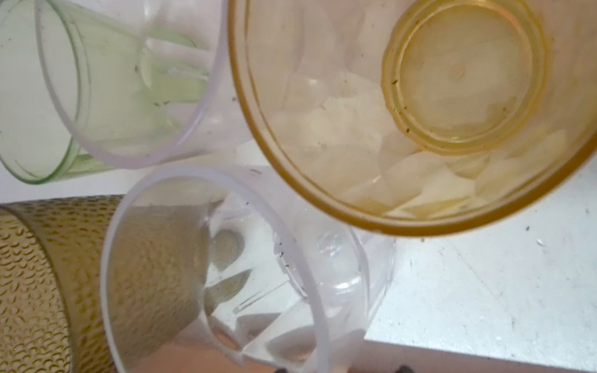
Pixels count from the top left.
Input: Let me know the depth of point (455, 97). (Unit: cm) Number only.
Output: 14.4
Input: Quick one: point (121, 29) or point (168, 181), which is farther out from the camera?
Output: point (121, 29)
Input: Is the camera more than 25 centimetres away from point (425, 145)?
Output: No
